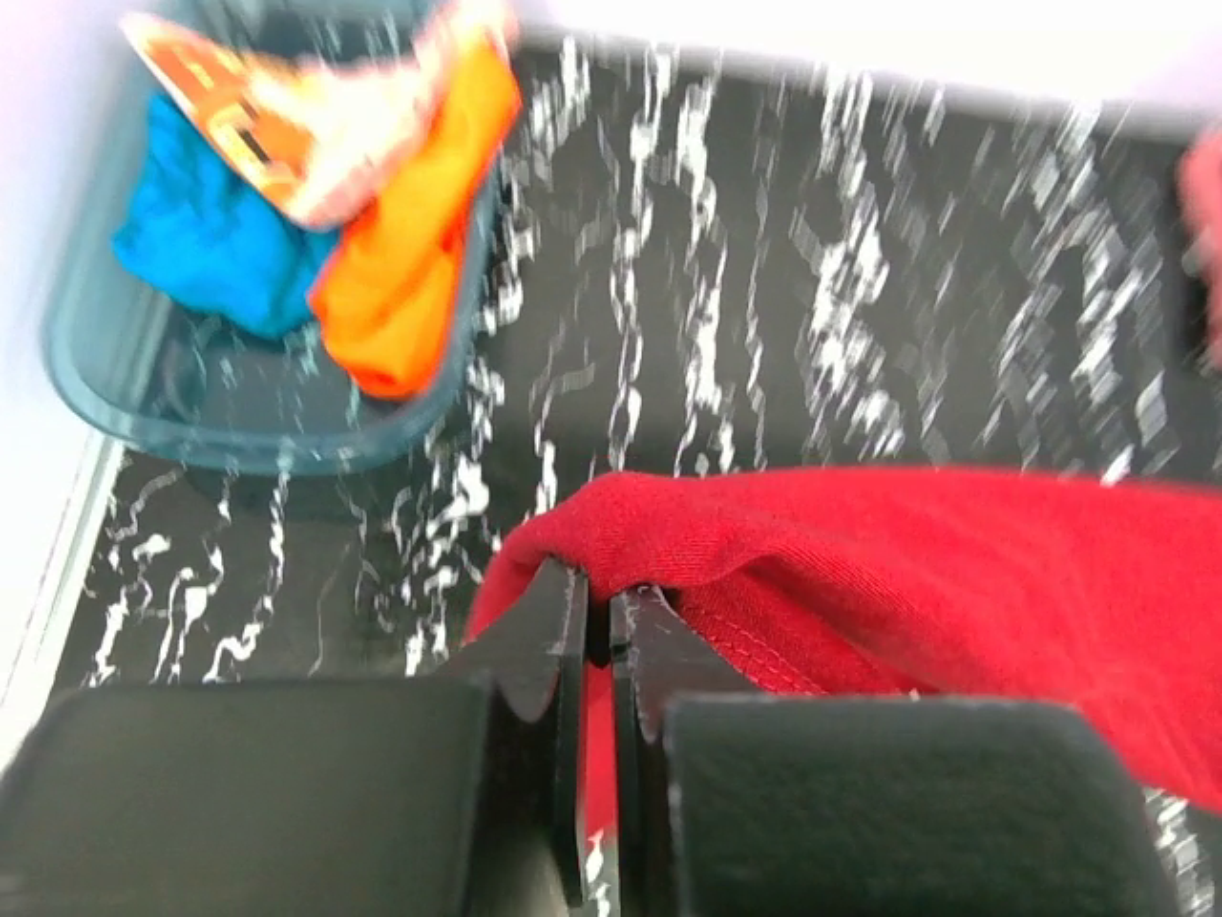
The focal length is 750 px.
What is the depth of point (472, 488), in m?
0.514
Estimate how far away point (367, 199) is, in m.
0.476
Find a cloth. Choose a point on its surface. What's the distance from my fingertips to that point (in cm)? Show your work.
Where the fingertips would meet: pixel (604, 562), depth: about 14.9 cm
Cloth: pixel (201, 237), depth: about 48.6 cm
Forward = object depth - fingertip depth = 48.6 - 14.9 = 33.7 cm
Right of the fingertips: about -27.0 cm
Down from the fingertips: about -16.9 cm
Distance = sqrt(forward^2 + right^2 + down^2) = sqrt(33.7^2 + (-27.0)^2 + (-16.9)^2) = 46.4 cm
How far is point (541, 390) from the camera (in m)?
0.540
